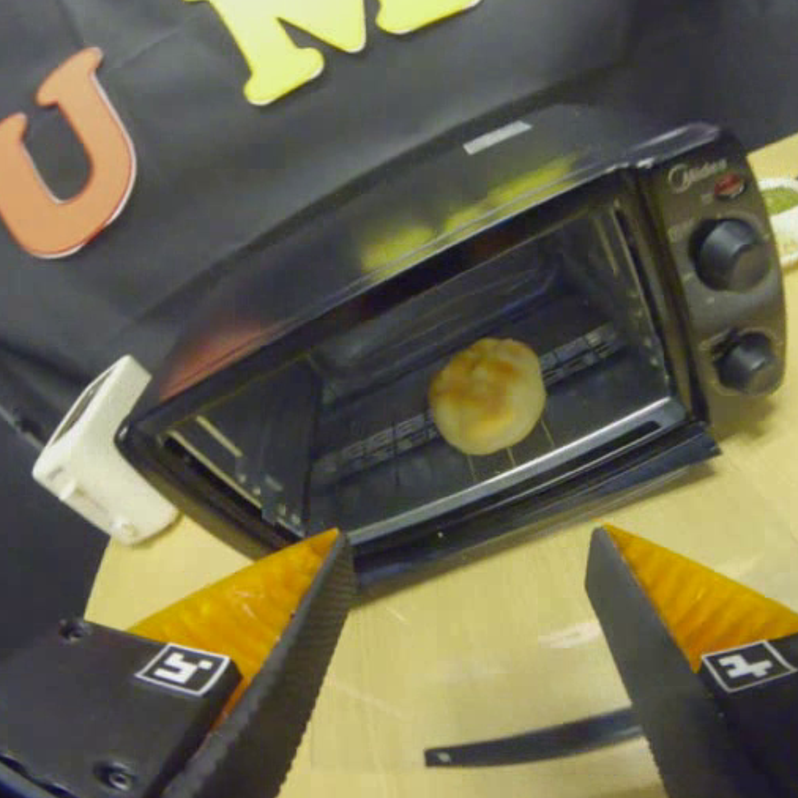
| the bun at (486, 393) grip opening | 7.8 centimeters. |
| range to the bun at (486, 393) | 32.9 centimeters. |
